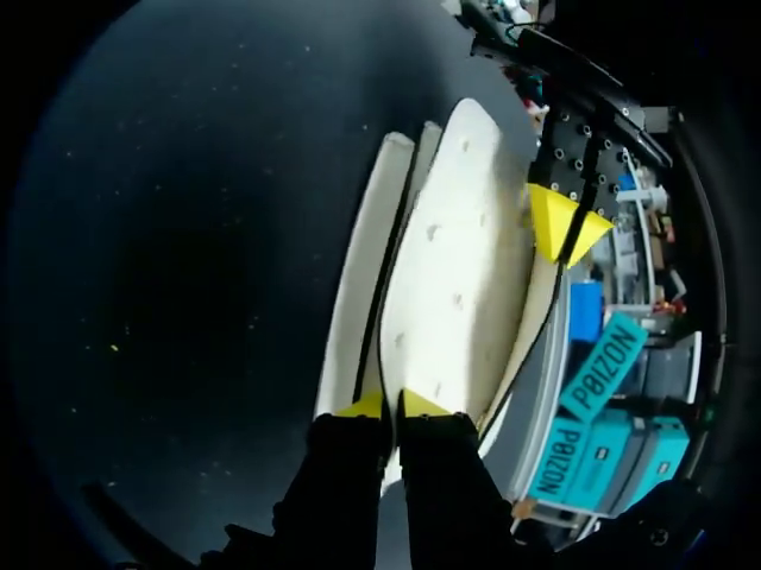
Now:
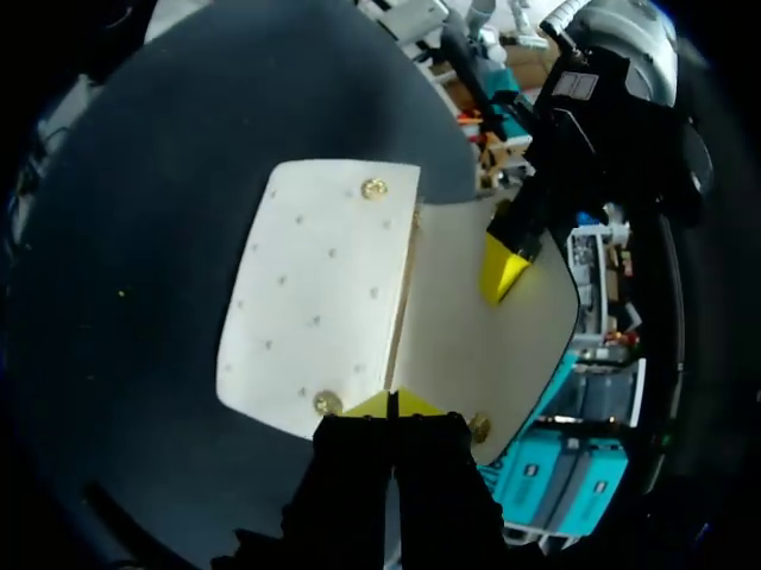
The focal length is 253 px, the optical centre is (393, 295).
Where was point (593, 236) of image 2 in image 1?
[633, 202]
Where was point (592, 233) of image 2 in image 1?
[632, 198]
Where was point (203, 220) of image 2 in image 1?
[258, 184]
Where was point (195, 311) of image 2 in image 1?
[263, 355]
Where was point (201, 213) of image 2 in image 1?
[252, 172]
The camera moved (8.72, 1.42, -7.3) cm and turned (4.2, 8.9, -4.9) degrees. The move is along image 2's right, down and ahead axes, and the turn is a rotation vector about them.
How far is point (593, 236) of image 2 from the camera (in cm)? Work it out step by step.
In image 1: (633, 202)
Lens distortion: too large to triangulate
Depth ≈ 210.9 cm
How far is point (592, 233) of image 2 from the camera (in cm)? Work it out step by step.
In image 1: (632, 198)
Lens distortion: too large to triangulate
Depth ≈ 211.1 cm
